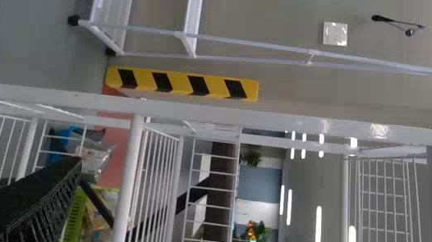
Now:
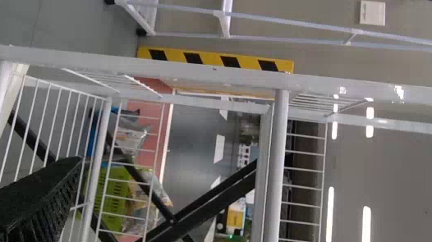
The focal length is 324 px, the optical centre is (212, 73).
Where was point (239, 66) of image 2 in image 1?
[206, 86]
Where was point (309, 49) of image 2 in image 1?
[275, 69]
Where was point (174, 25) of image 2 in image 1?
[143, 46]
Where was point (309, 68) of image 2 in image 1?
[275, 88]
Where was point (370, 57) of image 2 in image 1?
[334, 76]
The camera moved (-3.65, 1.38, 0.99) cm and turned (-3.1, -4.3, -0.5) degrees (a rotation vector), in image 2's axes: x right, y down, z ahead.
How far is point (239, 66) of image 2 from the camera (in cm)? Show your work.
Same point in image 1: (206, 86)
Lens distortion: small
With the camera's turn undone = (206, 86) rotated by (3.1, 4.3, 0.5) degrees = (230, 69)
Shift in x = 230 - 239 = -9 px, too small to triangulate
Depth ~ 159.3 cm
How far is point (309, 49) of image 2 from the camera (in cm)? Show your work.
Same point in image 1: (275, 69)
Lens distortion: small
With the camera's turn undone = (275, 69) rotated by (3.1, 4.3, 0.5) degrees = (301, 52)
Shift in x = 301 - 309 = -8 px, too small to triangulate
Depth ~ 156.3 cm
